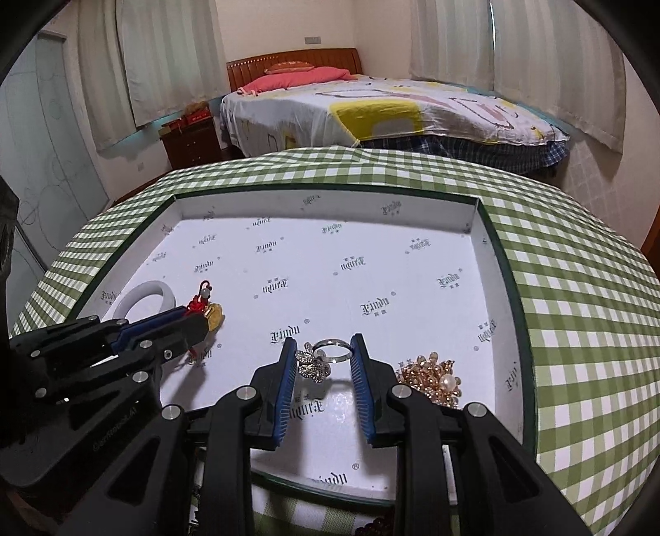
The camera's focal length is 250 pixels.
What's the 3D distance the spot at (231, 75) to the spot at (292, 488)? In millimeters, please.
I'd say 2531 mm.
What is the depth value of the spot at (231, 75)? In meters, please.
1.554 m from the camera.
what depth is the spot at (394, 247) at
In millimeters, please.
About 191 mm.
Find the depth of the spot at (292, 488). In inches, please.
About 2.6 in.
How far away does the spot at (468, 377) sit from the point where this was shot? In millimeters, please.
Depth: 115 mm.
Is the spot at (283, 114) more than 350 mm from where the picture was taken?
Yes.
